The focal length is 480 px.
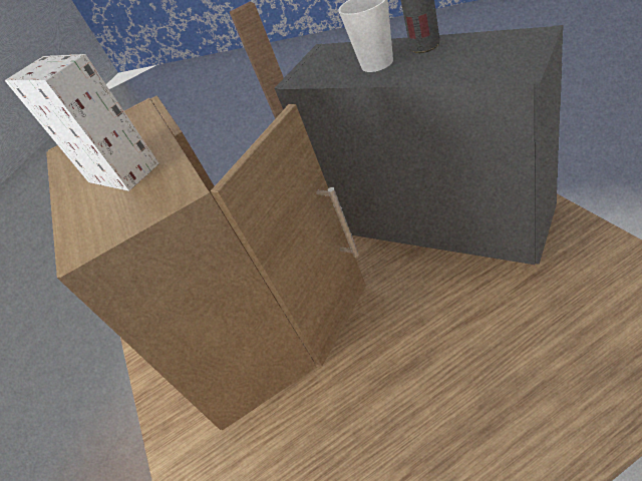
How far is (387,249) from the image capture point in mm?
1060

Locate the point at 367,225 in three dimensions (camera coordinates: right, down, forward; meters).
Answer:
(0.106, -0.033, 1.071)

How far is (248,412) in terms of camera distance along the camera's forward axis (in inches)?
34.62

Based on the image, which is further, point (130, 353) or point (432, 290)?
point (130, 353)

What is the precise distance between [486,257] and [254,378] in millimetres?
512

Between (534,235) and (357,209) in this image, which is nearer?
(534,235)

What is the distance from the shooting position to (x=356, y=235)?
111.9cm

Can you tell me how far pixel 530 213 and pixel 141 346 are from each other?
667 millimetres

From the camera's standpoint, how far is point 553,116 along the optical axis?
2.586ft

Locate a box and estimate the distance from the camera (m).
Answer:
[84,119], 0.610 m

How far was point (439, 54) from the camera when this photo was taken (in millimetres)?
796

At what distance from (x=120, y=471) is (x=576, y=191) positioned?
85.61 inches

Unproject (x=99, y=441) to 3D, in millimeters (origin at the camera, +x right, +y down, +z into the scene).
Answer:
(-883, 805, 1930)

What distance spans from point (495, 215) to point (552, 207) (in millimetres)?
167

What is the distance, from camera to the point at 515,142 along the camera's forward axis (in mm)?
734

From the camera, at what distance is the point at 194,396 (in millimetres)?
792

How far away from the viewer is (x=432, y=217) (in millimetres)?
949

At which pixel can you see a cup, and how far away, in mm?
[369, 32], 770 mm

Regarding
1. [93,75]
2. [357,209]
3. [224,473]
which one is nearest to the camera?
[93,75]
